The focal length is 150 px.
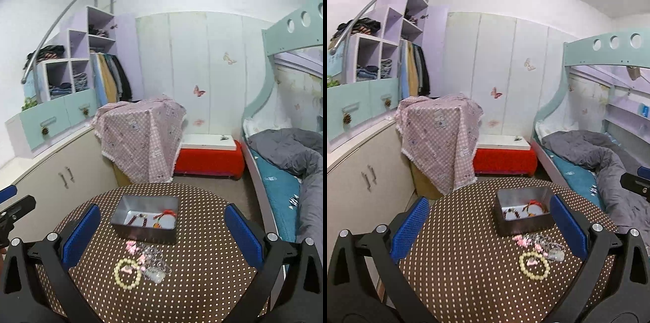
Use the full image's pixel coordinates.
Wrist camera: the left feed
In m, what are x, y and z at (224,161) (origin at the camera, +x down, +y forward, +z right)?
(-0.004, 1.431, 0.624)

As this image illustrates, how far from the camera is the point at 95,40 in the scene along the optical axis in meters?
1.080

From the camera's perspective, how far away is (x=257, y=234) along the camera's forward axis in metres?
0.065

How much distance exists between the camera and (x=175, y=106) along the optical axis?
140.4cm

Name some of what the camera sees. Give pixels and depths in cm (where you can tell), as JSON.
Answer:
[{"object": "pale yellow bead bracelet", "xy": [128, 273]}, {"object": "open grey metal tin", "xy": [146, 219], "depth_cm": 38.0}, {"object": "clear crystal strand", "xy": [155, 263]}, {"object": "red cord bracelet", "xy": [166, 215]}, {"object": "whole round brown dotted table", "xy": [200, 248], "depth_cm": 29.3}]

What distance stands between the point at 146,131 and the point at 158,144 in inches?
5.17

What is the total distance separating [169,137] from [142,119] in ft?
1.324

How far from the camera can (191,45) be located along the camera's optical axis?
124.1cm

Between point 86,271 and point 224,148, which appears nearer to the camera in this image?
point 86,271

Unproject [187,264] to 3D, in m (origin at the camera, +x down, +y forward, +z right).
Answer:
(0.213, 0.264, 0.054)

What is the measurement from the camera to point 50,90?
74.4 centimetres

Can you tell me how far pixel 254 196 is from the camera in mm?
1283

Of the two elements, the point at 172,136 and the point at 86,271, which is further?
the point at 172,136

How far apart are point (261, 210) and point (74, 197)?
4.165ft

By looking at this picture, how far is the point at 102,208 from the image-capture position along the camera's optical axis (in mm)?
429

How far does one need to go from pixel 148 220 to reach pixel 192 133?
4.951 ft

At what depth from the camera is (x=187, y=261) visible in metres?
0.270

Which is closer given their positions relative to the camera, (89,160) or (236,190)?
(89,160)
